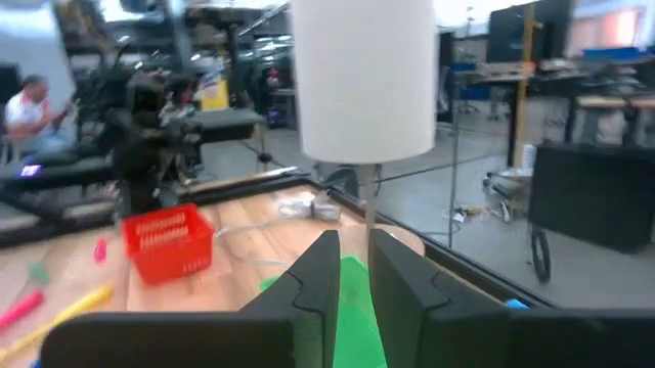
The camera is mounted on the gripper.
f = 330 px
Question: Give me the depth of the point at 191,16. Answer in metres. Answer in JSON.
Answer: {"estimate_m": 1.20}

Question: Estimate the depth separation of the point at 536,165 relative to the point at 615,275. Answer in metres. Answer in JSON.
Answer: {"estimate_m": 0.38}

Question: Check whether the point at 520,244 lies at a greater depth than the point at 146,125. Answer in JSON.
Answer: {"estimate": true}

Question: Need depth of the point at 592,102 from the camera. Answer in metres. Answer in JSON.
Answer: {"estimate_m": 2.26}

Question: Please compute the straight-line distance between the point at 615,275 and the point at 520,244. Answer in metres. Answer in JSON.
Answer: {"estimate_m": 0.49}

